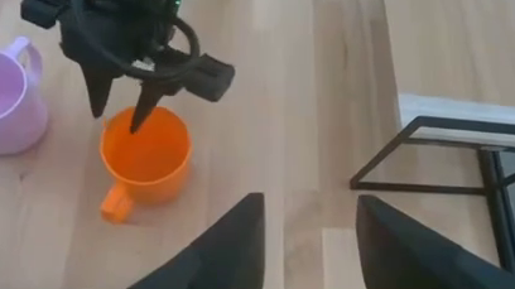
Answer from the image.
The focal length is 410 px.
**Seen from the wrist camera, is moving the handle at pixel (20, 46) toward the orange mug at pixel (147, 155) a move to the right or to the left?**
right

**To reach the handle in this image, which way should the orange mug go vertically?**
up

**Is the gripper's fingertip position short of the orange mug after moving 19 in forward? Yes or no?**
No.

